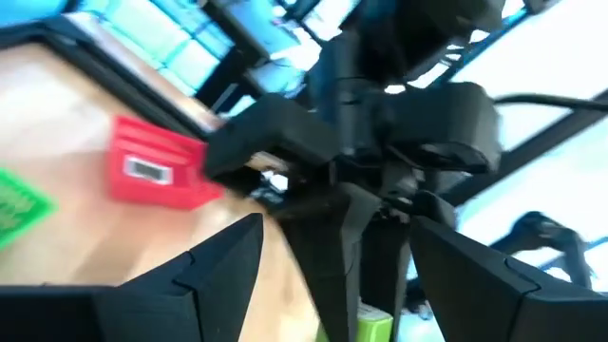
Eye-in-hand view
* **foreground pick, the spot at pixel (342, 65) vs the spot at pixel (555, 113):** spot at pixel (342, 65)
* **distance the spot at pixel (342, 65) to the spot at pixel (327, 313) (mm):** 154
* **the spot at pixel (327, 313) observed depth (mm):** 150
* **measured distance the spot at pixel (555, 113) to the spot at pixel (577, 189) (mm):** 2962
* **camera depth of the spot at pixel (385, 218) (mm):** 202
